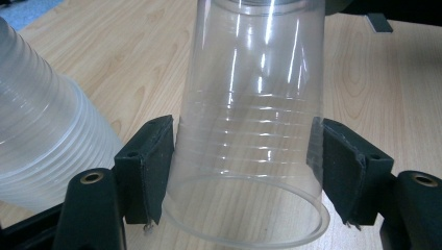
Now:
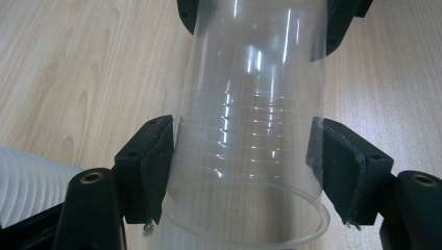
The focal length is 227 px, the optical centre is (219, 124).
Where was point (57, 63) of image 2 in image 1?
[123, 56]
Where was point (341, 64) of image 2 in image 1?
[372, 133]
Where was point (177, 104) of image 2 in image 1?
hidden
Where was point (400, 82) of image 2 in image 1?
[420, 163]
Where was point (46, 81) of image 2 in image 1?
[109, 67]
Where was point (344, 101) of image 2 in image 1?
hidden
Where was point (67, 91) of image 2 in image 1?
[126, 81]
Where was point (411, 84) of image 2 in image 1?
[428, 167]
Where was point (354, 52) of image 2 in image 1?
[385, 128]
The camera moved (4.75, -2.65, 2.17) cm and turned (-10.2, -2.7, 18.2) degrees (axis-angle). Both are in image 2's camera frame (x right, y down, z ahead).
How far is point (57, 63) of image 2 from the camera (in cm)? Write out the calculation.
Same point in image 1: (123, 56)
Lens distortion: small
With the camera's turn undone = (123, 56) rotated by (10.2, 2.7, -18.2) degrees = (107, 46)
Disparity in x = 107 - 57 = 50 px
Pixels from centre = 107 - 219 = -112 px
Depth = (focal length × move right - pixels from centre × move ahead) / disparity = (227 × 4.75 - (-112) × 2.17) / 50 = (1078.25 - (-243.04)) / 50 = 1321.29 / 50 = 26.4 cm
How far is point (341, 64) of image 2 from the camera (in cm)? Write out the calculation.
Same point in image 1: (372, 133)
Lens distortion: small
With the camera's turn undone = (372, 133) rotated by (10.2, 2.7, -18.2) degrees = (381, 39)
Disparity in x = 381 - 341 = 40 px
Pixels from centre = 381 - 219 = 162 px
Depth = (focal length × move right - pixels from centre × move ahead) / disparity = (227 × 4.75 - 162 × 2.17) / 40 = (1078.25 - 351.54) / 40 = 726.71 / 40 = 18.2 cm
